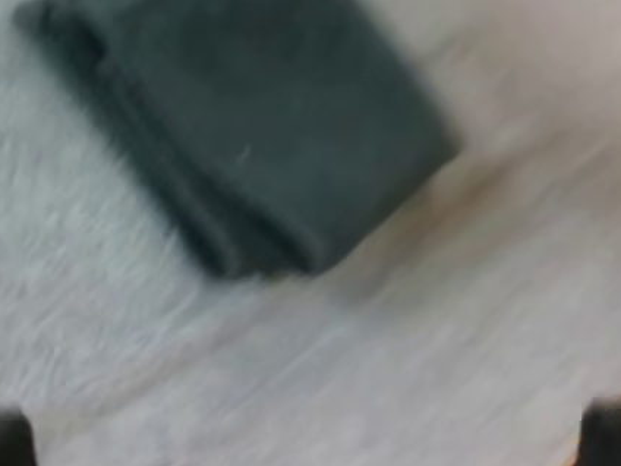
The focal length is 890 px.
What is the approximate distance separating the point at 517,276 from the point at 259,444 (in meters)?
0.156

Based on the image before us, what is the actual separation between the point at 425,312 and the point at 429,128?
0.080m

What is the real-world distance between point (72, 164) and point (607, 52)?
33.0 cm

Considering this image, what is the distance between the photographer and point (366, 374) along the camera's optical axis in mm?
346

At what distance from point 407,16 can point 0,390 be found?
266 mm

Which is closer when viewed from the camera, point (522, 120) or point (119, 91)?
point (119, 91)

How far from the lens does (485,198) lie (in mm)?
416

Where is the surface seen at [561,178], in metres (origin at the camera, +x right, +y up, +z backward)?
(0.124, 0.027, -0.450)

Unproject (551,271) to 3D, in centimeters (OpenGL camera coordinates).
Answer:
(11.1, -1.8, -42.0)

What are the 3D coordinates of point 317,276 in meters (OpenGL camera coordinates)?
(0.003, -0.017, -0.351)

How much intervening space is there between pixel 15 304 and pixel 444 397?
17.2 centimetres

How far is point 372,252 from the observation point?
37.0cm

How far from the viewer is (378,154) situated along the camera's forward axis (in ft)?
1.195

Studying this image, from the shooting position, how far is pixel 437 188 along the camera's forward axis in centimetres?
40.3

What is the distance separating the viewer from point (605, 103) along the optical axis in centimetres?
49.4

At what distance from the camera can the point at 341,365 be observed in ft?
1.120

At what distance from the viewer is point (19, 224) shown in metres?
0.296

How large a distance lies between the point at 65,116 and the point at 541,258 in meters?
0.226

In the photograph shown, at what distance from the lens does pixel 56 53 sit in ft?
1.064

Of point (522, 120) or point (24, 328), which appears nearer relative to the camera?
point (24, 328)

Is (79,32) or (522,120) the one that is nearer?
(79,32)
